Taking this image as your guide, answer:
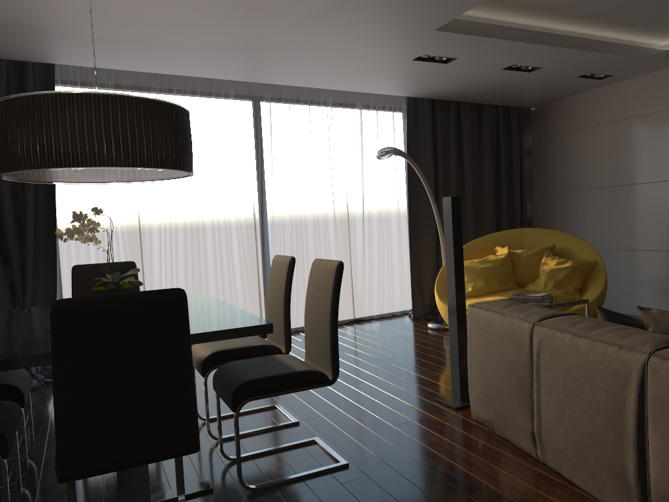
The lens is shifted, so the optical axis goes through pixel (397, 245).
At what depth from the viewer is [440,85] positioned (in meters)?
5.91

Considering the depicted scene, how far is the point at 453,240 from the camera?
137 inches

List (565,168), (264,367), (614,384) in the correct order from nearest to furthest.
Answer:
(614,384)
(264,367)
(565,168)

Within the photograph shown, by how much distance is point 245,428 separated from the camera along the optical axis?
3.28m

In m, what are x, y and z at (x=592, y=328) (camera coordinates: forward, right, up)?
(2.31, 0.78, -0.33)

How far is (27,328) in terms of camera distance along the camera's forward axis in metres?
2.46

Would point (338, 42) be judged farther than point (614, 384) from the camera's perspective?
Yes

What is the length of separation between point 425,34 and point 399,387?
8.38 ft

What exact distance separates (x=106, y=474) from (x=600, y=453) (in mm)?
2249

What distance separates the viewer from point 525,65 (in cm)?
528

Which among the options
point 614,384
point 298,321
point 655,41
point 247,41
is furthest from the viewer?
point 298,321

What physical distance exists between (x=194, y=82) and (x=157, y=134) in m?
3.39

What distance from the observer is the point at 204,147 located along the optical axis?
18.3 feet

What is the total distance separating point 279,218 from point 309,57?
6.24 ft

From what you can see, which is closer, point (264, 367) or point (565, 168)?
point (264, 367)

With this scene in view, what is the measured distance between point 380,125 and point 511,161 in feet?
6.02

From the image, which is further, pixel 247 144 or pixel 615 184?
pixel 615 184

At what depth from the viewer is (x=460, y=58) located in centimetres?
493

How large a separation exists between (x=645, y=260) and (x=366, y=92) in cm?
340

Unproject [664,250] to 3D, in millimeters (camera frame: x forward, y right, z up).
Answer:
(5795, 2686, -48)

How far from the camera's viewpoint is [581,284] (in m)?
4.93

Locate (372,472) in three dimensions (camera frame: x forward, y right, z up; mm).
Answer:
(2616, -115, -1036)

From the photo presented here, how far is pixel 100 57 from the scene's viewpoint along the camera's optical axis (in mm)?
4389
